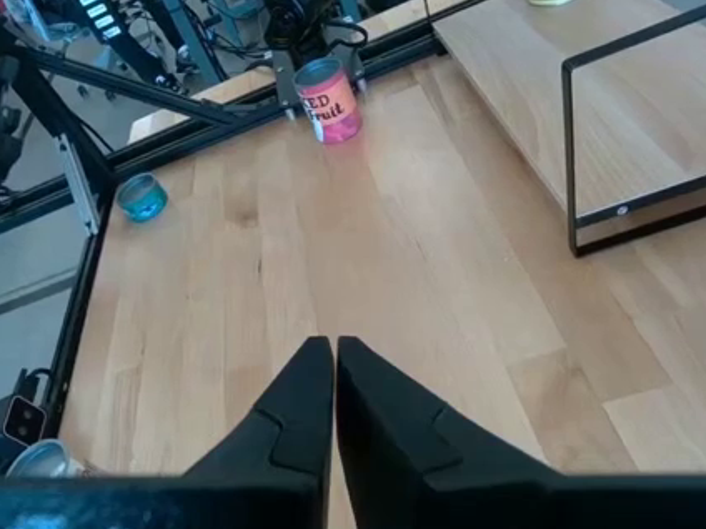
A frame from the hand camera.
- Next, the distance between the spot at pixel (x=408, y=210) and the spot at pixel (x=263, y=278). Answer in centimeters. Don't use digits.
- seventeen centimetres
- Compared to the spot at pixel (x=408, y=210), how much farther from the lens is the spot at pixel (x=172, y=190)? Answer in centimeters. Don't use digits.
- eighteen centimetres
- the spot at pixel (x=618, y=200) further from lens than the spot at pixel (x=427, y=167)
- no
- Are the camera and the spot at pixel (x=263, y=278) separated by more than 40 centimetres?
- yes
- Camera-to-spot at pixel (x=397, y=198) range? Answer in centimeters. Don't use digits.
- fifty-eight centimetres
